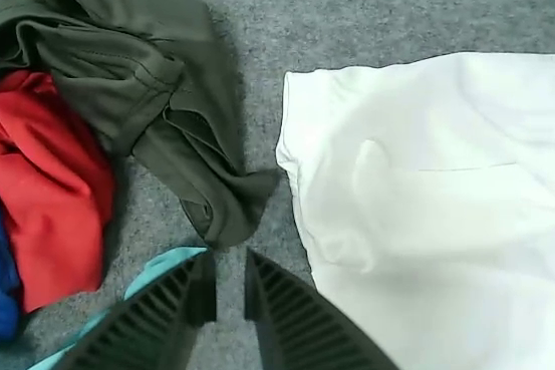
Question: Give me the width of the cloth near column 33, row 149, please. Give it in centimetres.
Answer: 6.6 cm.

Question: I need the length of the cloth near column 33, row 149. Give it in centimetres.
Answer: 14.5 cm.

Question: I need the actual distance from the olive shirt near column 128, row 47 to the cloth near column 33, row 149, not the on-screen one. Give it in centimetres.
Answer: 7.5 cm.

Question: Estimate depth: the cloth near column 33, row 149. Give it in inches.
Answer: 9.7 in.

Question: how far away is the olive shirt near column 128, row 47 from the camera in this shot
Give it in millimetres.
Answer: 240 mm.

